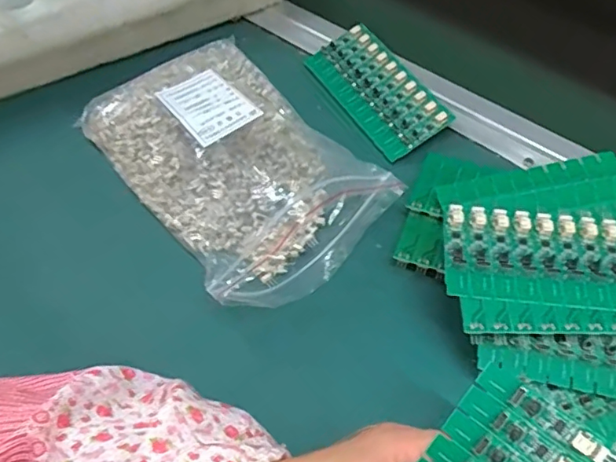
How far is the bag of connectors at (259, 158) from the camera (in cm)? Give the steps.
Edges: (103, 93), (326, 283)
Actual size ≈ 21.7 cm
Size in pixels = √((326 - 103)² + (283 - 93)²) = 293 px
Focal length ≈ 550 px
Distance from the camera = focal length · actual size / size in pixels = 550 · 21.7 / 293 = 40.7 cm
